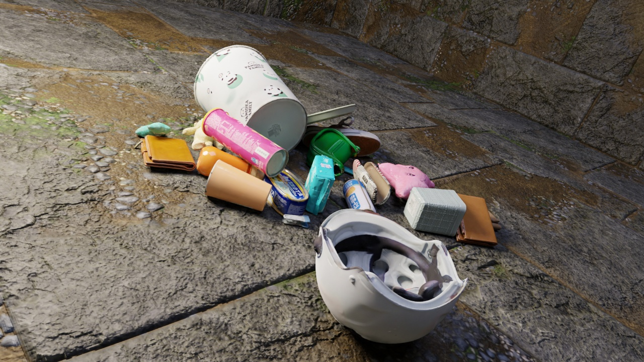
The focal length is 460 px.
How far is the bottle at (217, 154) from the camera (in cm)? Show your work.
Edges: (196, 169), (264, 174)
Real span ~ 15.1 cm
Span in the image = sqrt((264 - 196)**2 + (174 - 169)**2) = 68 px
Distance from the camera = focal length * real span / span in the image = 460 * 15.1 / 68 = 102.1 cm
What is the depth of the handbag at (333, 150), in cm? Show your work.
Edges: (338, 130), (310, 166)
Real span ~ 12.2 cm
Span in the image = sqrt((338 - 310)**2 + (166 - 130)**2) = 46 px
Distance from the camera = focal length * real span / span in the image = 460 * 12.2 / 46 = 122.0 cm
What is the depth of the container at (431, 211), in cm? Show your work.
Edges: (403, 210), (466, 210)
Real span ~ 15.0 cm
Span in the image = 466 - 403 = 63 px
Distance from the camera = focal length * real span / span in the image = 460 * 15.0 / 63 = 109.5 cm
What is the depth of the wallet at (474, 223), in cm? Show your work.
Edges: (476, 196), (476, 244)
Real span ~ 11.8 cm
Span in the image = 244 - 196 = 48 px
Distance from the camera = focal length * real span / span in the image = 460 * 11.8 / 48 = 113.1 cm
